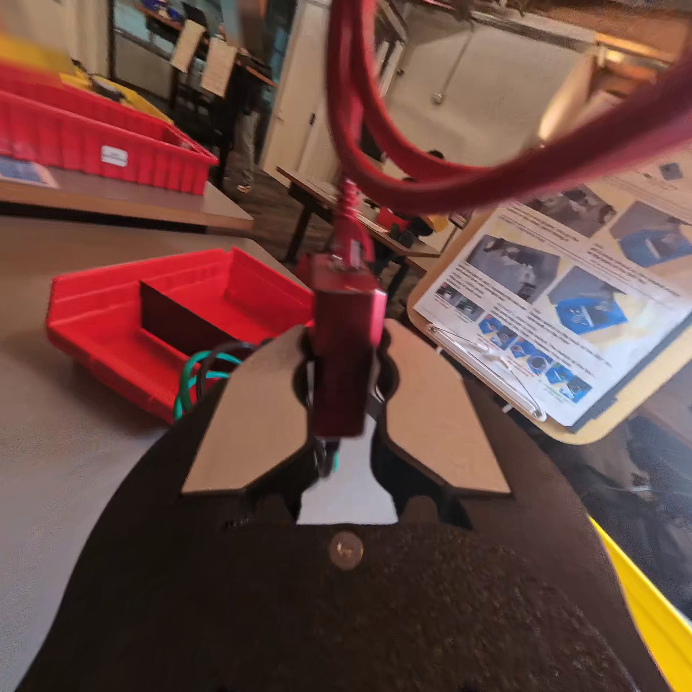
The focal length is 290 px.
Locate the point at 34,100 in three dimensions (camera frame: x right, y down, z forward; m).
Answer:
(-0.685, -0.541, 0.638)

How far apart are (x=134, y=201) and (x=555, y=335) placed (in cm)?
81.5

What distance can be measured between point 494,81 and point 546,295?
15.937 feet

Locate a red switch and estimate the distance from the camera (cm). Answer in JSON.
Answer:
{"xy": [344, 355], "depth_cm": 10.7}

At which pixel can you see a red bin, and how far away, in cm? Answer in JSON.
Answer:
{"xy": [112, 325], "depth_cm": 37.4}

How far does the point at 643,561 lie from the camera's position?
5.332ft

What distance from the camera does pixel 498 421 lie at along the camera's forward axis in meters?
0.079

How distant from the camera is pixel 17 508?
0.755 ft

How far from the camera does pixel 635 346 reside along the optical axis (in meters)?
0.387

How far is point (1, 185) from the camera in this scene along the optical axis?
454mm

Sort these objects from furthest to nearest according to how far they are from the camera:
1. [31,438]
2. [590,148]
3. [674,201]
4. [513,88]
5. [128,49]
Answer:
[128,49] → [513,88] → [674,201] → [31,438] → [590,148]

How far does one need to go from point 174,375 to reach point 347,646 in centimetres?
41.1

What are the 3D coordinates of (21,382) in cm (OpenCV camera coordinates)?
(-33.6, 3.8, 30.1)

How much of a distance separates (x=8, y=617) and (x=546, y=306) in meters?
0.619

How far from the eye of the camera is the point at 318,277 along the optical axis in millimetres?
104

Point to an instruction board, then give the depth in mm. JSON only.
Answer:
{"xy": [561, 318], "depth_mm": 423}

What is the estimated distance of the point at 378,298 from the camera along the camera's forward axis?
0.330 ft

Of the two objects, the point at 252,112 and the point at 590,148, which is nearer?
the point at 590,148

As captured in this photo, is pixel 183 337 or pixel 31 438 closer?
pixel 31 438

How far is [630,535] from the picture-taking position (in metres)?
1.738
